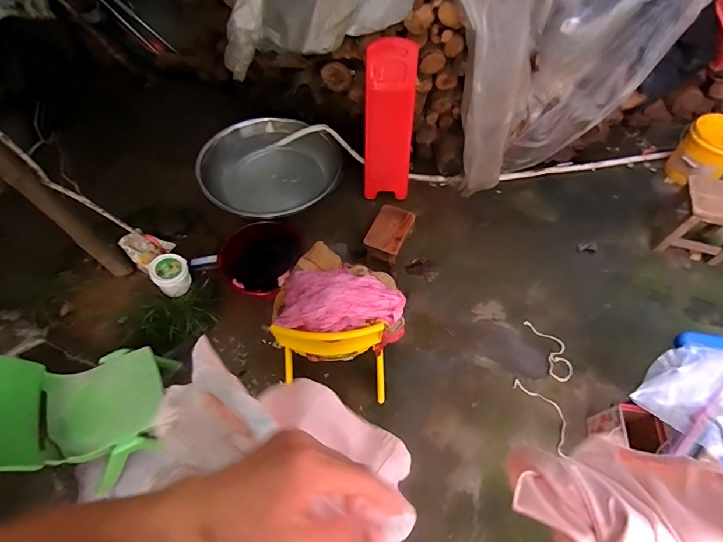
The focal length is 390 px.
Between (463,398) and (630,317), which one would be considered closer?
(463,398)

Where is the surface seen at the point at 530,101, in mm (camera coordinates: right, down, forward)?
(719, -724, 1663)

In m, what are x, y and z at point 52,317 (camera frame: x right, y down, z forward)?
(-1.104, 0.166, 1.396)

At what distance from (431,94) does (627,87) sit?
2.468 ft

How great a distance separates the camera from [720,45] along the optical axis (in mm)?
1511

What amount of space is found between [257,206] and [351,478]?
1.689 metres

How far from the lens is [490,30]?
1.306 metres

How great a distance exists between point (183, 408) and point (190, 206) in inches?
44.84

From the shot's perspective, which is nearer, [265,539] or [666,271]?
[265,539]

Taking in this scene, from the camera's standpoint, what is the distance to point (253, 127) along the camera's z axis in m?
1.802

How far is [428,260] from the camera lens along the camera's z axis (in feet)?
5.372

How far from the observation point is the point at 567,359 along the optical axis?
1416 mm

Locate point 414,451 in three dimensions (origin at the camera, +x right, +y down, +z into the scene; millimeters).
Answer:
(165, 567, 1223)

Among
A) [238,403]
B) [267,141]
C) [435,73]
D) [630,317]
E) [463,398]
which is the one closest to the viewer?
[238,403]

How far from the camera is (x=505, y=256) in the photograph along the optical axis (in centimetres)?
164.9

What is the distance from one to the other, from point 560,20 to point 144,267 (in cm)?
185.4

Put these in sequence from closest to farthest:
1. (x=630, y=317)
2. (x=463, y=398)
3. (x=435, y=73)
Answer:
(x=463, y=398) < (x=630, y=317) < (x=435, y=73)

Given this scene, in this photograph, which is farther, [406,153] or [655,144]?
[655,144]

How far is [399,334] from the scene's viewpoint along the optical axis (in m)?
1.056

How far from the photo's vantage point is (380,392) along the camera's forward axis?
133.7 centimetres

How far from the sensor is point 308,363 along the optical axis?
140.5 cm

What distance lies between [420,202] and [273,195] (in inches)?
26.84

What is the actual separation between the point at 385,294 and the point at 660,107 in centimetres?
173.6
